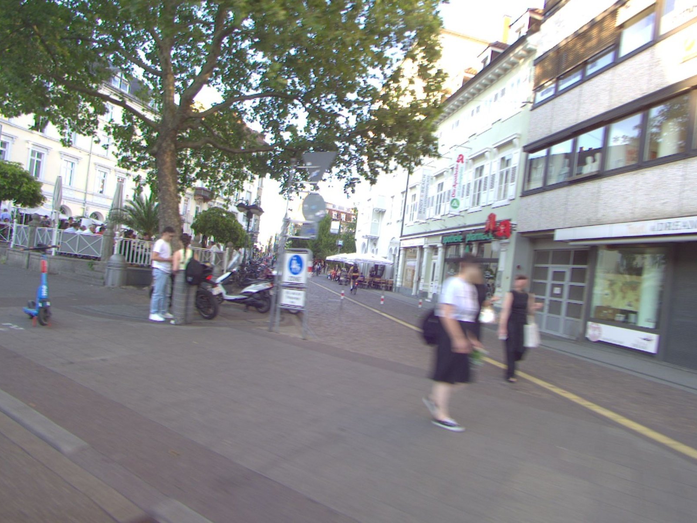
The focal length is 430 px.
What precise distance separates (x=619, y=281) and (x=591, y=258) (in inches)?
42.0

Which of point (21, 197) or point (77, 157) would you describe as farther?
point (77, 157)

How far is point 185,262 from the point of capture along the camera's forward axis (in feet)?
26.5

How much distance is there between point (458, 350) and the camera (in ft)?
13.4

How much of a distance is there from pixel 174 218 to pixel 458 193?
1461cm

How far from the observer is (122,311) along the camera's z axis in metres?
8.92

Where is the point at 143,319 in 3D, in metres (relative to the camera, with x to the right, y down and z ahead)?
(-3.92, 1.08, 8.35)

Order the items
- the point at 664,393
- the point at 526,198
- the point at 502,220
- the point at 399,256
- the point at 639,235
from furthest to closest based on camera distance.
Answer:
the point at 399,256, the point at 502,220, the point at 526,198, the point at 639,235, the point at 664,393

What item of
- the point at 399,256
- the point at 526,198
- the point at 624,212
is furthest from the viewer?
the point at 399,256

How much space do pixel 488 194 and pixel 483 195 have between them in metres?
0.54

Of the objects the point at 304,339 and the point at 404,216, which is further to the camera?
the point at 404,216

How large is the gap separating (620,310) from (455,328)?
11.1 meters

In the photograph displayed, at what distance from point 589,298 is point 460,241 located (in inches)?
363

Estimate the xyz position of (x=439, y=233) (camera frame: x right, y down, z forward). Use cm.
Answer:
(533, -153, 2486)

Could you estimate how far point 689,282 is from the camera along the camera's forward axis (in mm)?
10392

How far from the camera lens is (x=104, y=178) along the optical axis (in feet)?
146

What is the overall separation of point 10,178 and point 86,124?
6061 mm

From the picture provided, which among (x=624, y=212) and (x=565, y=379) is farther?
(x=624, y=212)

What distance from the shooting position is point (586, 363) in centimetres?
960

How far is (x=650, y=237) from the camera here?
10.4 meters

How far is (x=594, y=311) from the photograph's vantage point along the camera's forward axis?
13.4 meters

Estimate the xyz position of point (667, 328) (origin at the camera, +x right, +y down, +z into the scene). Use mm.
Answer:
(8155, 1647, 10729)

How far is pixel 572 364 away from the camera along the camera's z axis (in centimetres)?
908
